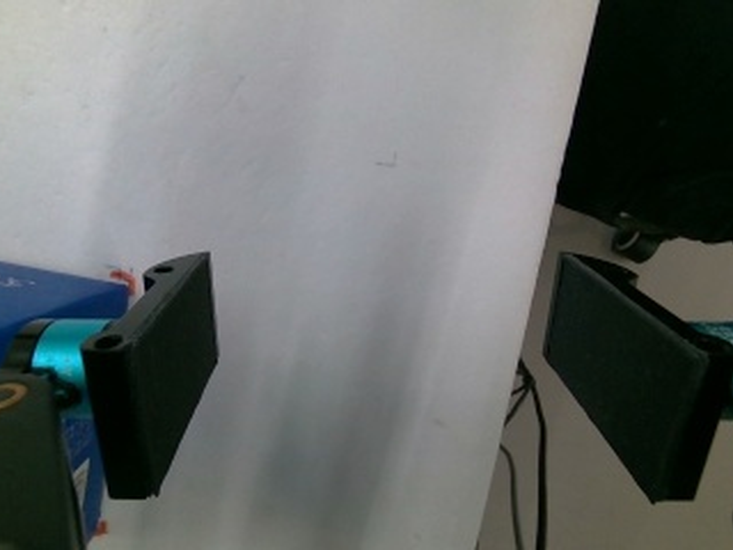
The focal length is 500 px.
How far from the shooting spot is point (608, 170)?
0.32 m

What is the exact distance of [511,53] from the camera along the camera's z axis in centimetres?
17.0

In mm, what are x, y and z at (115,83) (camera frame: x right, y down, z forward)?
(-86, -65, 164)

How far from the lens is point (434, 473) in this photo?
185 mm

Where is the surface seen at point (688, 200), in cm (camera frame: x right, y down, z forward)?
(20.1, -4.7, 32.1)

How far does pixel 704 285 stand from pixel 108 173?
3.066 ft

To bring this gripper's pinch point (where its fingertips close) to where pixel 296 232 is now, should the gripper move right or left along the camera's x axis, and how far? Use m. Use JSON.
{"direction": "left", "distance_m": 0.028}

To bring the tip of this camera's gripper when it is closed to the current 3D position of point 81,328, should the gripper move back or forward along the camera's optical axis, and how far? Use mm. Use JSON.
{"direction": "back", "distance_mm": 34}

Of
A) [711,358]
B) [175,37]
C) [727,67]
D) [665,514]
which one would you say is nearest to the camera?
[711,358]

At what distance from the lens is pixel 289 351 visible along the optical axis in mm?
177

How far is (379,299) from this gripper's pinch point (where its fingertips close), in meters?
0.07

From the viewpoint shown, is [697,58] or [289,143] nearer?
[289,143]

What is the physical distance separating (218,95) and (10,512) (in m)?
0.15

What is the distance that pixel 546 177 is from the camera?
0.17 m

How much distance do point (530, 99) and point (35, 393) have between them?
0.17 m

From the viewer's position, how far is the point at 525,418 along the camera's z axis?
2.773 feet

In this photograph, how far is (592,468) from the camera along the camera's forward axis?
0.87 meters

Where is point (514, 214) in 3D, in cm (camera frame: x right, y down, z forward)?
(5.1, -2.1, 17.6)

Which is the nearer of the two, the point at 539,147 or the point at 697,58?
the point at 539,147

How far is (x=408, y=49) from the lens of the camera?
0.17 meters

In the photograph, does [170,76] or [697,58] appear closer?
[170,76]

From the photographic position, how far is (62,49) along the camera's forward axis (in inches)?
6.38

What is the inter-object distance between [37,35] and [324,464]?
0.589 ft

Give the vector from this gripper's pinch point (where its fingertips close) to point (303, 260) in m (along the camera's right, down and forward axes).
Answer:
(-0.026, -0.007, 0.062)

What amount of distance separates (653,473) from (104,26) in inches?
7.63

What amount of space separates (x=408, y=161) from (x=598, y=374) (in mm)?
102

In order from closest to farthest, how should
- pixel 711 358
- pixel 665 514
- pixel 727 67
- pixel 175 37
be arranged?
pixel 711 358 < pixel 175 37 < pixel 727 67 < pixel 665 514
